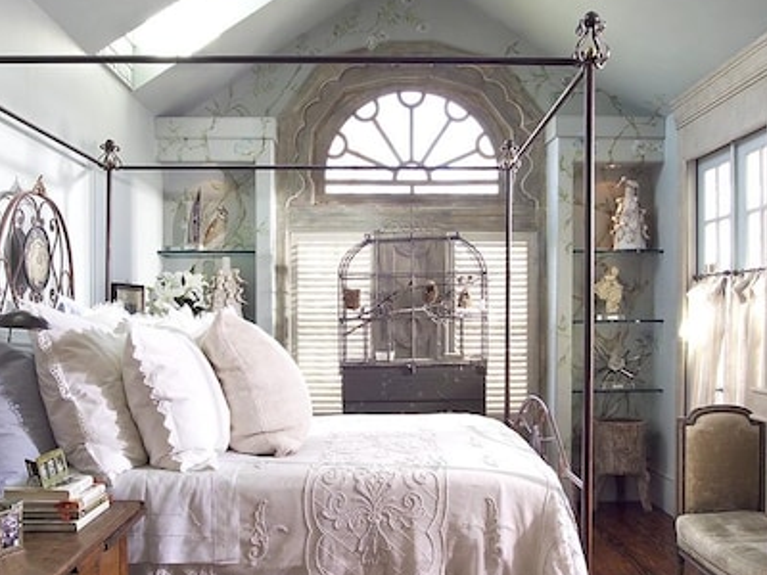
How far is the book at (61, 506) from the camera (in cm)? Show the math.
Endpoints: (23, 512), (109, 498)
Actual size ~ 19.3 cm
Size in pixels = sqrt((109 - 23)**2 + (512 - 498)**2) = 87 px
Focal length ~ 820 px
Distance = focal length * actual size / size in pixels = 820 * 19.3 / 87 = 181.9 cm
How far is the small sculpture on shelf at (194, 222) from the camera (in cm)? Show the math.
Endpoints: (197, 189), (196, 248)
Actual size ~ 38.0 cm
Size in pixels = sqrt((197 - 196)**2 + (248 - 189)**2) = 59 px
Distance = focal length * actual size / size in pixels = 820 * 38.0 / 59 = 528.1 cm
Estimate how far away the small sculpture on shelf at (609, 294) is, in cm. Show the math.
Endpoints: (609, 265), (609, 317)
Actual size ~ 33.8 cm
Size in pixels = 317 - 265 = 52 px
Distance = focal length * actual size / size in pixels = 820 * 33.8 / 52 = 533.0 cm
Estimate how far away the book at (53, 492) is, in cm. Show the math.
Endpoints: (1, 498), (96, 482)
Actual size ~ 21.5 cm
Size in pixels = sqrt((96 - 1)**2 + (498 - 482)**2) = 96 px
Distance = focal length * actual size / size in pixels = 820 * 21.5 / 96 = 183.6 cm
